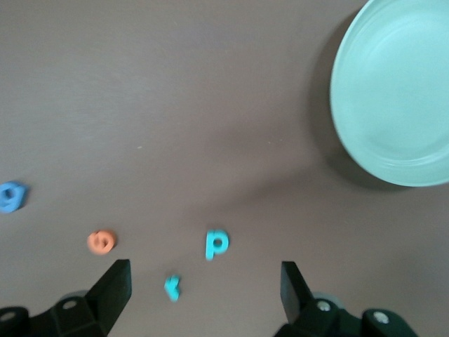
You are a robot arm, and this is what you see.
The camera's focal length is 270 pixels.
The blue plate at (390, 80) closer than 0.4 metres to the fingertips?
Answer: yes
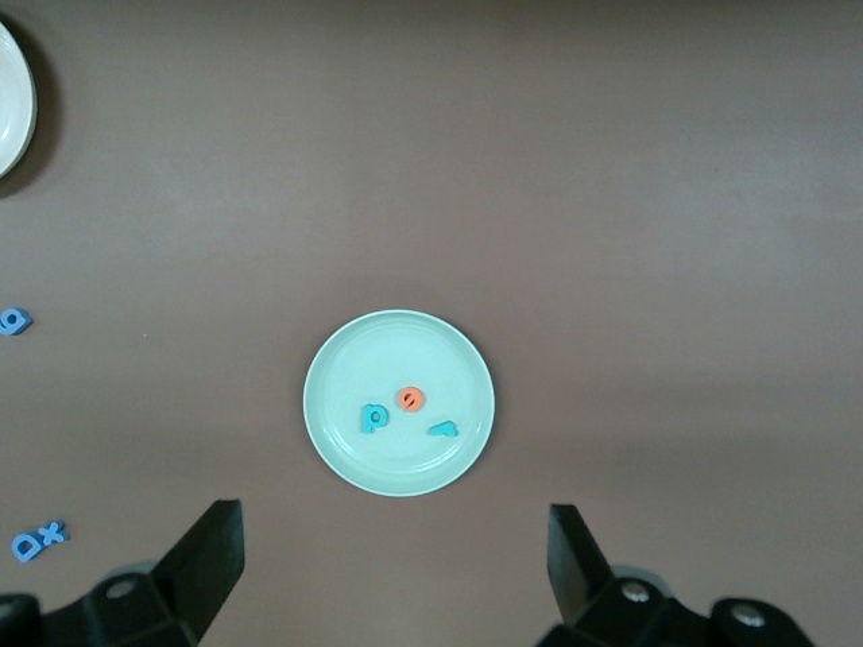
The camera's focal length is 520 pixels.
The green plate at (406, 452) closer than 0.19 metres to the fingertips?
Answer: no
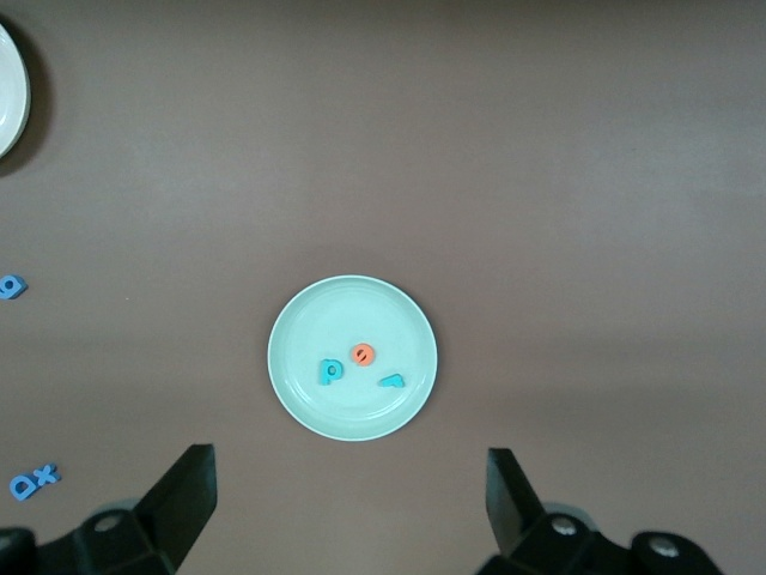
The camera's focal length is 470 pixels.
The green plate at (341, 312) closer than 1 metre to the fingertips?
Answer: yes
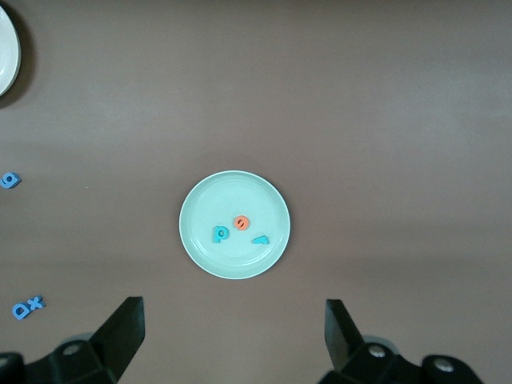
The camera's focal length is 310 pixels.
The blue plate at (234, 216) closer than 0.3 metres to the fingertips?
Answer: no
